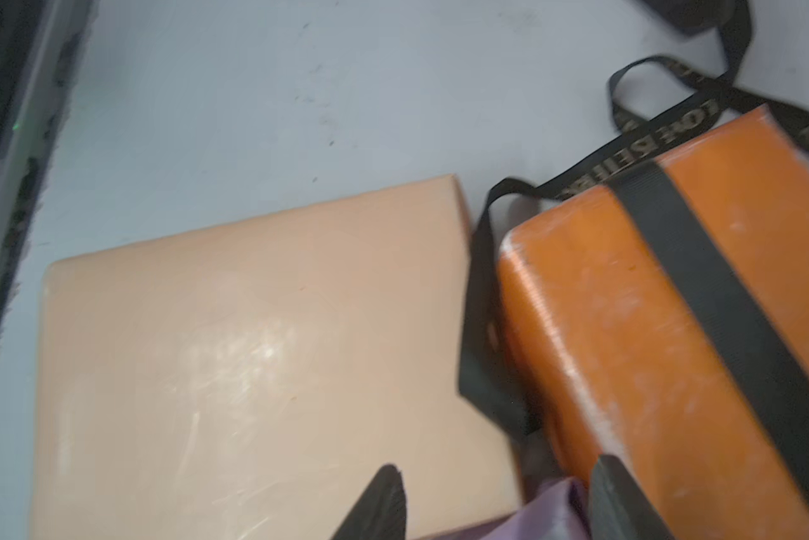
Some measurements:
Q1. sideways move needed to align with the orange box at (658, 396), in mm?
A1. 66 mm to the right to line up with the orange box at (658, 396).

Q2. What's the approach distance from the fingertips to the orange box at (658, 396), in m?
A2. The orange box at (658, 396) is 0.04 m ahead.

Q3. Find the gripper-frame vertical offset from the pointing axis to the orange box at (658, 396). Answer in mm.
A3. For the arm to point straight at the orange box at (658, 396), its up/down shift in the gripper frame is 22 mm down.

